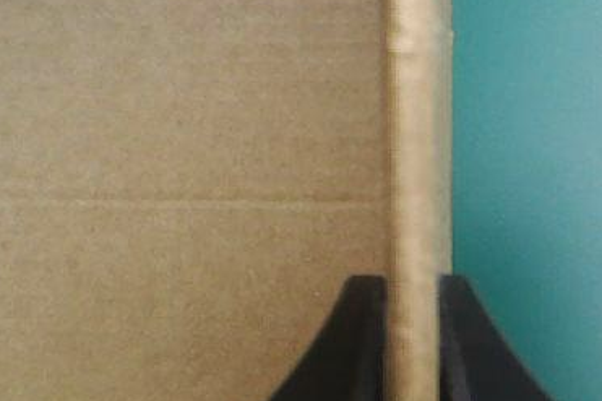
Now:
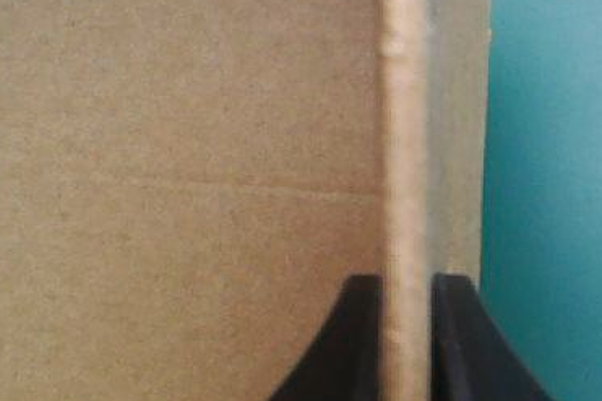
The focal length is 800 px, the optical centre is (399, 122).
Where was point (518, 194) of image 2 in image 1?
[488, 237]
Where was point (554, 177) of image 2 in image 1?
[517, 228]
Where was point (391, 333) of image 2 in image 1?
moved
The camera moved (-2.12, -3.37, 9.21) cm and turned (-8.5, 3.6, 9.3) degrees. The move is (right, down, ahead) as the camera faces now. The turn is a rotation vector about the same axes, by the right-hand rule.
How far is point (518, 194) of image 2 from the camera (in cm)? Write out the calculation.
Same point in image 1: (488, 237)
Lens distortion: small
With the camera's turn undone = (488, 237) rotated by (8.5, -3.6, -9.3) degrees = (445, 106)
Shift in y = 106 - 194 = -88 px
Pixels from centre = 106 - 122 = -16 px
Depth = (focal length * move down - pixels from centre * move ahead) / shift = (800 * (-3.37) - (-16) * 9.21) / (-88) = (-2696 - (-147.36)) / (-88) = -2548.64 / (-88) = 29.0 cm
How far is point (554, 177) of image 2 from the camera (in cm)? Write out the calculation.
Same point in image 1: (517, 228)
Lens distortion: small
With the camera's turn undone = (517, 228) rotated by (8.5, -3.6, -9.3) degrees = (471, 93)
Shift in y = 93 - 177 = -84 px
Pixels from centre = 93 - 122 = -29 px
Depth = (focal length * move down - pixels from centre * move ahead) / shift = (800 * (-3.37) - (-29) * 9.21) / (-84) = (-2696 - (-267.09)) / (-84) = -2428.91 / (-84) = 28.9 cm
